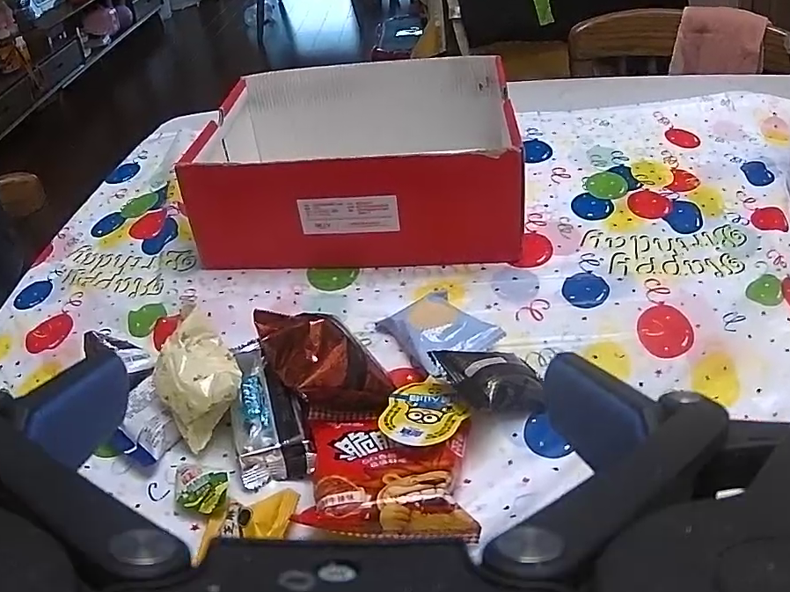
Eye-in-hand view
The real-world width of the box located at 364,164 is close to 277 millimeters.
